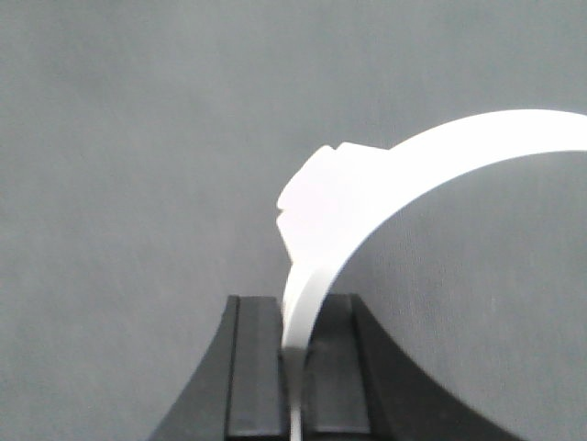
Looking at this photo, is the point at 368,222 or the point at 124,59 farther from where the picture was taken?
Answer: The point at 124,59
Looking at this photo, is the point at 107,156 or the point at 553,159 farther from where the picture was taken?
Answer: The point at 107,156
Looking at this photo, is the point at 324,111 or the point at 149,424 farther from where the picture was taken?
Answer: The point at 324,111
Report the depth value at the point at 365,295.
Answer: About 41.7 cm
